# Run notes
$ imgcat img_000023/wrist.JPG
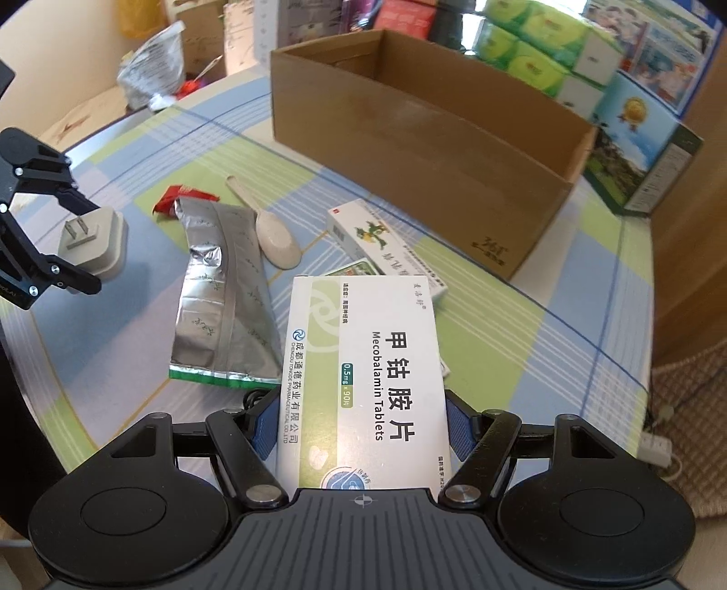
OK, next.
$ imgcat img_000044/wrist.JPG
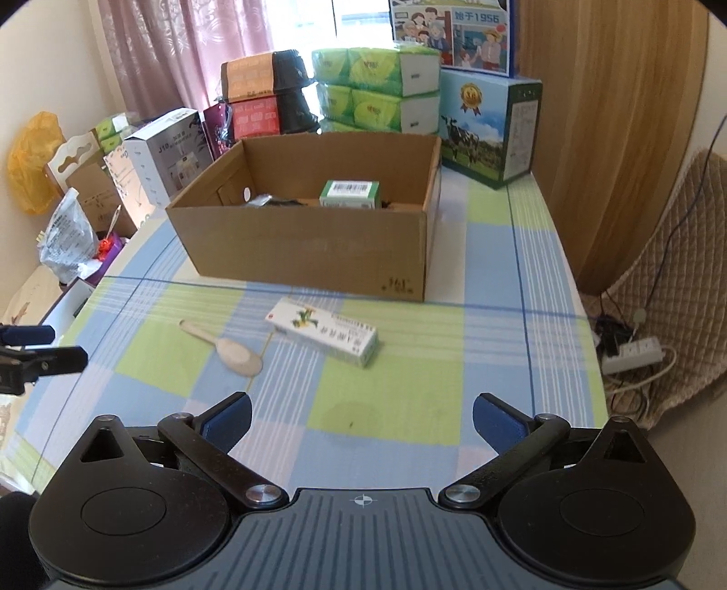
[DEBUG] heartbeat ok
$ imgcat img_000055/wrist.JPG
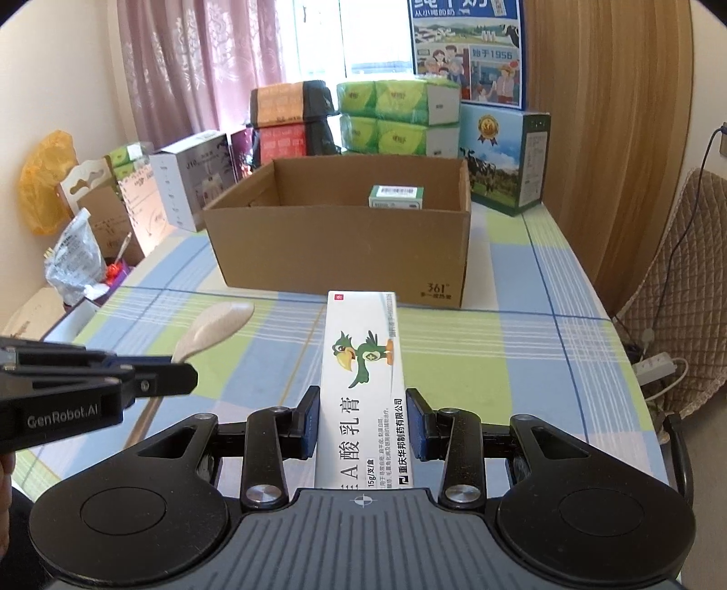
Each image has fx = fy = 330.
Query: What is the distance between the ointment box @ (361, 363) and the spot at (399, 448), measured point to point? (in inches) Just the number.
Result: 1.6
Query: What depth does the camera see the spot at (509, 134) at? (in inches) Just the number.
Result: 19.7
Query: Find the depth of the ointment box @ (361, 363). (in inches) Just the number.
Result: 5.6
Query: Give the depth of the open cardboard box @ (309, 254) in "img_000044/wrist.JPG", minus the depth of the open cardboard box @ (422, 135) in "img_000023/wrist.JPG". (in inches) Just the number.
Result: 5.0
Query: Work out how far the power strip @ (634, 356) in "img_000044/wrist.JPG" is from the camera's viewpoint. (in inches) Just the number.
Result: 22.2
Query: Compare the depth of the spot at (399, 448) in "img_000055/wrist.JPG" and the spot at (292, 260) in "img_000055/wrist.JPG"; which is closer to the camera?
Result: spot at (399, 448) in "img_000055/wrist.JPG"
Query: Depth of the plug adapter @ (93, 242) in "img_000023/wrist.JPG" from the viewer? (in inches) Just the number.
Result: 7.6
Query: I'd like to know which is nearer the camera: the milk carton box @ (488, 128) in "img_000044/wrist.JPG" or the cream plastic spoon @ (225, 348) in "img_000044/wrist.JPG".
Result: cream plastic spoon
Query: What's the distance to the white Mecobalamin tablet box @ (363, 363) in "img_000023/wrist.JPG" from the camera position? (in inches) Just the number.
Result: 5.2
